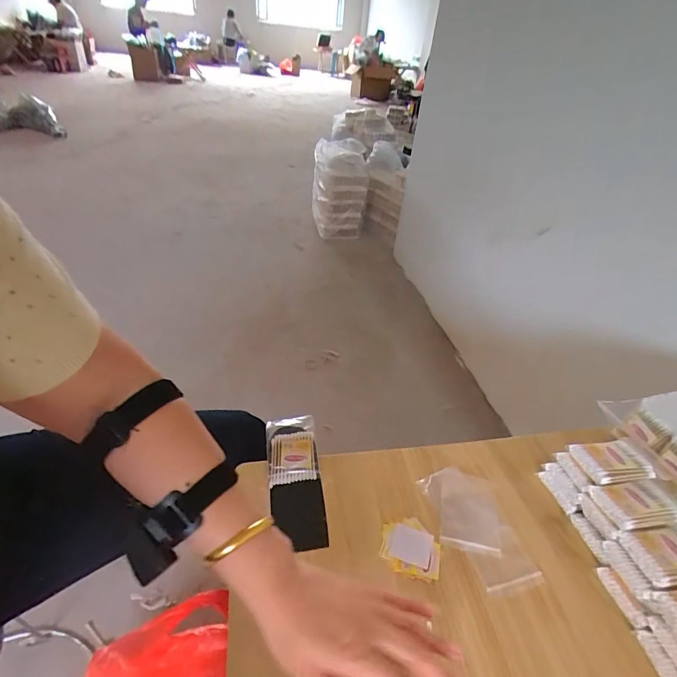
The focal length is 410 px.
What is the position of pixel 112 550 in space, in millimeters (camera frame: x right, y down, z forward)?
(-273, 256, 490)

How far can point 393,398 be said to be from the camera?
1.324 m

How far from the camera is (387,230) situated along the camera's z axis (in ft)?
7.788

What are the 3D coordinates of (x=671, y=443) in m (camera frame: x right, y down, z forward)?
(0.429, 0.136, 0.522)

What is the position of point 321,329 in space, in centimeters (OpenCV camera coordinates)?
(-7.3, -4.0, 176.9)

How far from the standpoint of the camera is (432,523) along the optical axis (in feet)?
1.556

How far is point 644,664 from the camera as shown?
38.3 cm

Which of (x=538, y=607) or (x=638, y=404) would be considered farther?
(x=638, y=404)

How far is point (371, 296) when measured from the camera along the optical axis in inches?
69.58

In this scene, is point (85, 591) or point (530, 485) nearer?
point (530, 485)

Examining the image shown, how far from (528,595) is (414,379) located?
972 mm

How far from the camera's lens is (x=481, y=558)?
44.4 centimetres

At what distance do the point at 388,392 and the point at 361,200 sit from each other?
4.281 ft

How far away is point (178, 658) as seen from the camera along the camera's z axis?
60.3 cm

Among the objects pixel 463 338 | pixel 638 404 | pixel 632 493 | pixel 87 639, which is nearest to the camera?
pixel 632 493

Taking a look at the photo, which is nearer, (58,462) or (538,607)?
(538,607)

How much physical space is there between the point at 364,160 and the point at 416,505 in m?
2.357

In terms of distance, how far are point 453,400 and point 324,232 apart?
4.746 feet

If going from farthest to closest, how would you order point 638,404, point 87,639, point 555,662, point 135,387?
point 87,639, point 638,404, point 555,662, point 135,387

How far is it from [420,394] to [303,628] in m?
1.061

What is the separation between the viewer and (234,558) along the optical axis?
333 mm

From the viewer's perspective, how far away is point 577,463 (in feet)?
1.629

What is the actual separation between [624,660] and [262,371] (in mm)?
1316
